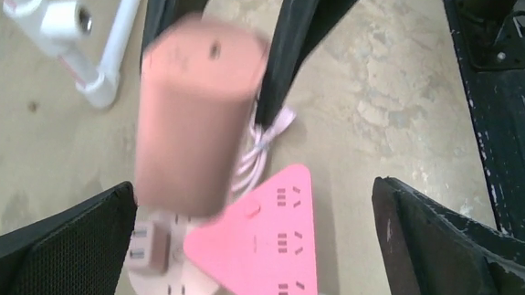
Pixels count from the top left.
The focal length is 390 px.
the pink triangular power strip at (251, 249) side relative to gripper (left/right) ... left
approach-axis distance from the jaw tips to the pink triangular power strip at (251, 249) (centimetres) ... 6
